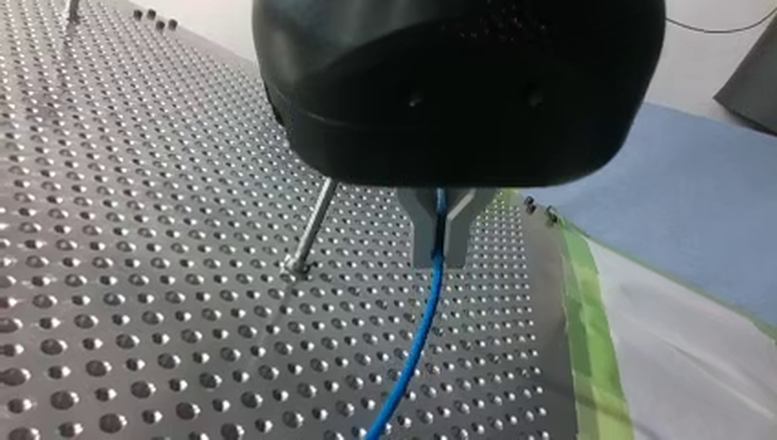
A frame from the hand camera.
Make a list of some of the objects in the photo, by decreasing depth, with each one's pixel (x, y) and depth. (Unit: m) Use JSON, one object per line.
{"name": "green tape", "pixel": [508, 197], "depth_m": 0.687}
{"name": "green tape", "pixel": [601, 407], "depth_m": 0.365}
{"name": "metal rod", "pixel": [295, 263], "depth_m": 0.348}

